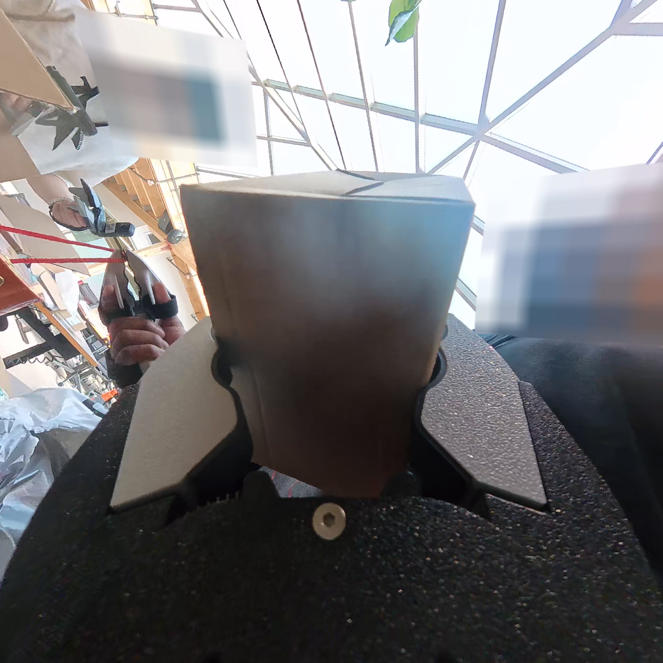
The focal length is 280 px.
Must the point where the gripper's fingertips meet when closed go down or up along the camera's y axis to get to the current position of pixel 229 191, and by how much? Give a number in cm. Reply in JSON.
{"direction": "up", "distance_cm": 2.7}

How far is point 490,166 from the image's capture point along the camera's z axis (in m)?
3.30

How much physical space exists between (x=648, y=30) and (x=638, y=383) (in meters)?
3.23

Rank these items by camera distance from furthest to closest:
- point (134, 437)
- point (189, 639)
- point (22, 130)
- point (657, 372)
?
point (22, 130)
point (657, 372)
point (134, 437)
point (189, 639)

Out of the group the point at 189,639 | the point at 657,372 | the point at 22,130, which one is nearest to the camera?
the point at 189,639

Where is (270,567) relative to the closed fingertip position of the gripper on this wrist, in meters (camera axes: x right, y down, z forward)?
(-0.009, 0.047, -0.100)

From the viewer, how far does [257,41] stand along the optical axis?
4532 mm

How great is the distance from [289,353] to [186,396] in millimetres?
33

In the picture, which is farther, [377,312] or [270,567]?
[377,312]

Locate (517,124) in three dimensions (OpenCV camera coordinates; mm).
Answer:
(1883, -2103, 2822)

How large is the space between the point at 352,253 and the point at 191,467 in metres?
0.06

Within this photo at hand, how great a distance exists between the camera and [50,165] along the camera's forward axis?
2.093ft

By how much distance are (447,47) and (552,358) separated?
4.07m

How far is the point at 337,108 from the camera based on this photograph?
454.9 centimetres

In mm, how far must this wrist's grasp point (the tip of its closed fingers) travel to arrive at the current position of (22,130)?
838

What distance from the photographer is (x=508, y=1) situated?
7.475 feet

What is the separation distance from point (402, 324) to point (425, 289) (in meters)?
0.01

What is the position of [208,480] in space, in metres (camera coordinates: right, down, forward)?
(-0.029, 0.035, 0.064)

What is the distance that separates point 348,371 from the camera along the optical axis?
91mm

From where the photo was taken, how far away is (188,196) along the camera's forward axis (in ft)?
0.25

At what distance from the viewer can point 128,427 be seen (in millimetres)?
71

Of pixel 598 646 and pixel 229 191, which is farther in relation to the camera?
pixel 229 191

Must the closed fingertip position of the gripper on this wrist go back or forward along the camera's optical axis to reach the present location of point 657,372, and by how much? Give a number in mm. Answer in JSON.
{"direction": "forward", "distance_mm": 60}

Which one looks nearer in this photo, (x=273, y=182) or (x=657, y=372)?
(x=273, y=182)

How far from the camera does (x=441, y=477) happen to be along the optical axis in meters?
0.07

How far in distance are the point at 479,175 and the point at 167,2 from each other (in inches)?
238.02

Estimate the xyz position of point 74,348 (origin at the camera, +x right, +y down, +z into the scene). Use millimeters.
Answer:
(-1967, 128, 2126)
